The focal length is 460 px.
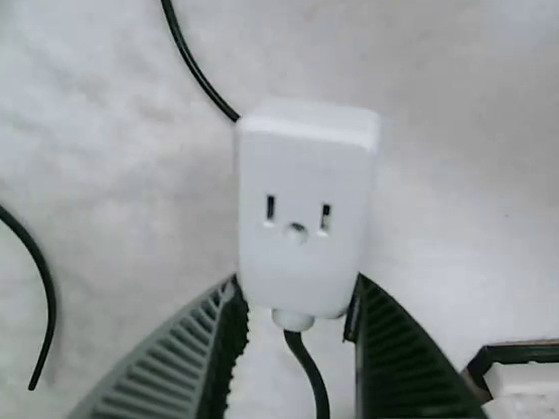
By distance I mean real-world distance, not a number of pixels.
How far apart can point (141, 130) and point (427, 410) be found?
0.128 metres

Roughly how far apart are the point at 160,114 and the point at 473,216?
123 millimetres

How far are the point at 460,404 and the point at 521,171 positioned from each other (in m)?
0.113

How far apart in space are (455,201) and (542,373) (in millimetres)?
73

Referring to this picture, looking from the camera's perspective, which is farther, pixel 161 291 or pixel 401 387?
pixel 161 291

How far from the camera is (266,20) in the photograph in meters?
0.148

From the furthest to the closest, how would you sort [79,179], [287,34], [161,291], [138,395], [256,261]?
[161,291], [79,179], [287,34], [256,261], [138,395]

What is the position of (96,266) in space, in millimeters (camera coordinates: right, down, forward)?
(-76, 23, 190)

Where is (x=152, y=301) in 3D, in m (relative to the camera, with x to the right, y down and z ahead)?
(-0.054, 0.039, 0.196)

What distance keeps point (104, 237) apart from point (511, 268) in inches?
6.46

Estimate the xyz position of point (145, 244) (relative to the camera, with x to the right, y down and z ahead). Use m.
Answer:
(-0.054, 0.014, 0.184)

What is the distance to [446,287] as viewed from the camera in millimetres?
191

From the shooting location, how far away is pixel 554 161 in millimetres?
168

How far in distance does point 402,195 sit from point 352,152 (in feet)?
0.274

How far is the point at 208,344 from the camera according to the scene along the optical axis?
101 mm

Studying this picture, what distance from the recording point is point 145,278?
191mm

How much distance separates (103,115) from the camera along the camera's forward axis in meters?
0.162

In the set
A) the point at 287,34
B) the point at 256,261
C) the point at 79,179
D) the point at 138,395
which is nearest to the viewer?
the point at 138,395

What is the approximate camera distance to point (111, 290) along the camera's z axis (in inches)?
7.67

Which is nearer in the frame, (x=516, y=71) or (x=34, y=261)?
(x=516, y=71)

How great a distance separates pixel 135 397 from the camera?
0.087 m

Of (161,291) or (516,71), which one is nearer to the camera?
(516,71)

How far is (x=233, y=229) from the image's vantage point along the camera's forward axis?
180 mm
